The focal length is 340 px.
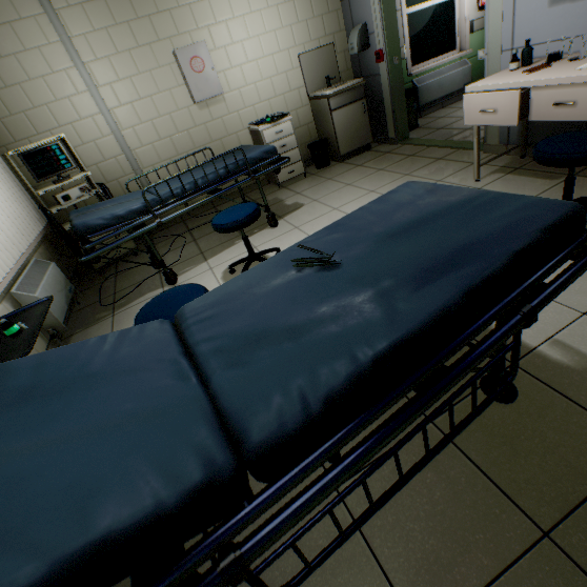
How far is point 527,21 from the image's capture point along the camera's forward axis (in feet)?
9.17

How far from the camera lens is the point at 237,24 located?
14.1 ft

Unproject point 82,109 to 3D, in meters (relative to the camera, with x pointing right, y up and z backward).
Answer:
(-2.53, 2.21, -4.05)

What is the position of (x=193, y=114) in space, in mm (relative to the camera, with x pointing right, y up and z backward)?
(-1350, 2422, -4517)

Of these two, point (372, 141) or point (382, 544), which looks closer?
point (382, 544)

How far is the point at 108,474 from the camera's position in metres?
0.68

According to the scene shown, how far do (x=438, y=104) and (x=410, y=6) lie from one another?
155 centimetres

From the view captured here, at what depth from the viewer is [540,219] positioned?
3.35 feet

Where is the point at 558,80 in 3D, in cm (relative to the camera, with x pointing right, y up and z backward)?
(176, 142, -217)

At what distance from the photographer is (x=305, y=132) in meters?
5.22

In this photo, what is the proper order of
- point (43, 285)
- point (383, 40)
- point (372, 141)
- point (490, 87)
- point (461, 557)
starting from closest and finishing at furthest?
point (461, 557) < point (490, 87) < point (43, 285) < point (383, 40) < point (372, 141)

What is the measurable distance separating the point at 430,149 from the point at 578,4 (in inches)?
77.2

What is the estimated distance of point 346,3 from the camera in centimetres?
455

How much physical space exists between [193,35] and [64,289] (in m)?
3.44

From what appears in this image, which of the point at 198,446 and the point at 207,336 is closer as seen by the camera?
the point at 198,446

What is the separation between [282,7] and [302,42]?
46 cm

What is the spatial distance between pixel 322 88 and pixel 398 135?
53.3 inches

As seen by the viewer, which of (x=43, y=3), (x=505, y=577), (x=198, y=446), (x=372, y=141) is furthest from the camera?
(x=372, y=141)

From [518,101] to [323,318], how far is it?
101 inches

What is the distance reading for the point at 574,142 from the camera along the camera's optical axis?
1950 millimetres

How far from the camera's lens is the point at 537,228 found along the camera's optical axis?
987 mm

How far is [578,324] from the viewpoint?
64.6 inches

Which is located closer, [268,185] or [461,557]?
[461,557]
